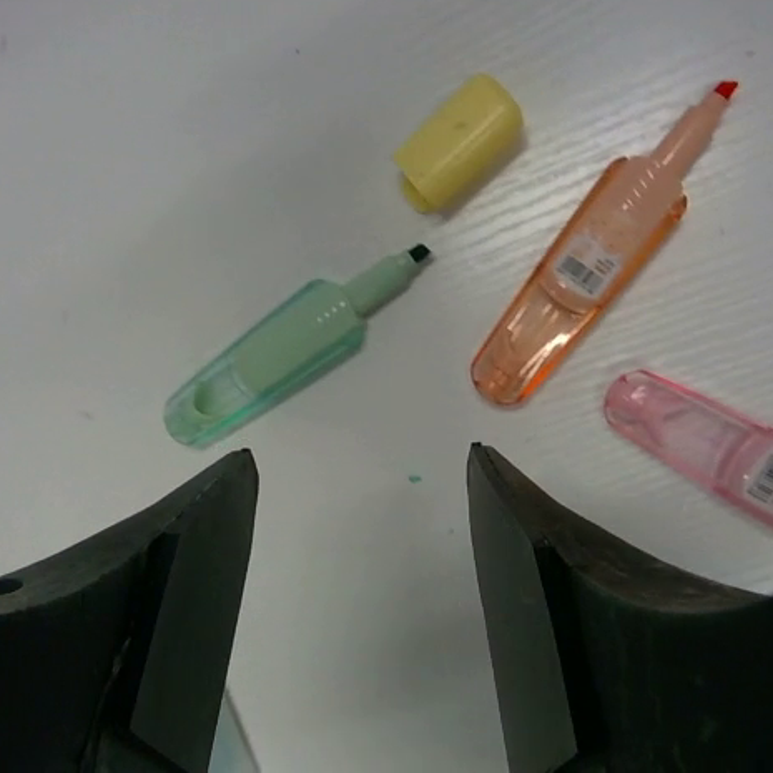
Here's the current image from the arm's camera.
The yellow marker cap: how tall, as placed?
about 1.7 centimetres
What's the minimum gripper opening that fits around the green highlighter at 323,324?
about 2.9 centimetres
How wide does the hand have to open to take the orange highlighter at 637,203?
about 2.6 centimetres
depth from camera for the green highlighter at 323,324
about 22.6 centimetres
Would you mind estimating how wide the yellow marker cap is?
about 2.6 centimetres
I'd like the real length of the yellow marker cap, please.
about 4.6 centimetres
